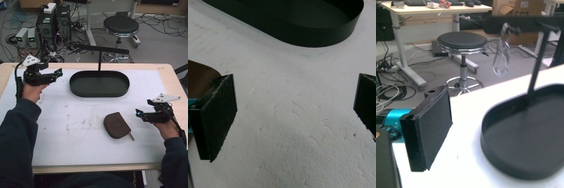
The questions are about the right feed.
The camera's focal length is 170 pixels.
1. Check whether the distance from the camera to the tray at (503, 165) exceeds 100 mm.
Yes.
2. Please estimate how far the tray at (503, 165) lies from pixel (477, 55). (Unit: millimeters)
Roughly 1997 mm.
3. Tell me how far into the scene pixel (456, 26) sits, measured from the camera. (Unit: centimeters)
Roughly 171.9 cm.
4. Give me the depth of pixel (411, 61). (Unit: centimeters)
Roughly 189.5 cm.
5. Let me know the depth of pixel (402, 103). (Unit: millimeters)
Roughly 1348 mm.
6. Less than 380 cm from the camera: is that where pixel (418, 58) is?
Yes.
